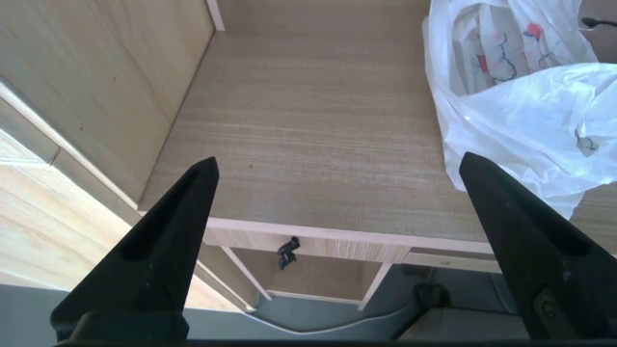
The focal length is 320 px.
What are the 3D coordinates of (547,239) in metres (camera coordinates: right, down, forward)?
(0.063, 0.016, 0.081)

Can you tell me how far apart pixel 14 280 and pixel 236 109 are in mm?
760

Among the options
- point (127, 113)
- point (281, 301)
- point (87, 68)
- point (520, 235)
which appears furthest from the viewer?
point (281, 301)

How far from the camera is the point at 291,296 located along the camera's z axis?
2.906ft

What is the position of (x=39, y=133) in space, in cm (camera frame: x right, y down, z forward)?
(-19.9, -3.5, 23.1)

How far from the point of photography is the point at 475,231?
312 mm

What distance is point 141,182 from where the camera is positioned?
344 mm

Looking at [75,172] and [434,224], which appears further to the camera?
[434,224]

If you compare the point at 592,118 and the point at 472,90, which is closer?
the point at 592,118

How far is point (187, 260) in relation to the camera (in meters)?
0.098

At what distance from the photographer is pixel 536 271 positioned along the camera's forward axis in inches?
3.31

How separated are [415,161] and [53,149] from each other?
34.2 centimetres

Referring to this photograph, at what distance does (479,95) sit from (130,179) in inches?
13.86

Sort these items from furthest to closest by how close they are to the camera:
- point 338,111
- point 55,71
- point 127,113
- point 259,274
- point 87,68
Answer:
point 259,274
point 338,111
point 127,113
point 87,68
point 55,71

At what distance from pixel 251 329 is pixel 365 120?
0.752 m

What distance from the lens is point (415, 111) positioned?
15.56 inches

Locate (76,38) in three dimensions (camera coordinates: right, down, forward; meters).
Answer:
(-0.182, -0.113, 0.246)

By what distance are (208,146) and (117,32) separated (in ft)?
0.473

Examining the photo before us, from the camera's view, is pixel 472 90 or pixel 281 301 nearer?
pixel 472 90

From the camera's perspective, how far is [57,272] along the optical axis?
0.592 meters

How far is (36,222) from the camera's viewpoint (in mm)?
361

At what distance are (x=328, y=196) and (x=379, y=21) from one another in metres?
0.330

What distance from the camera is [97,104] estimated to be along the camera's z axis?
274mm
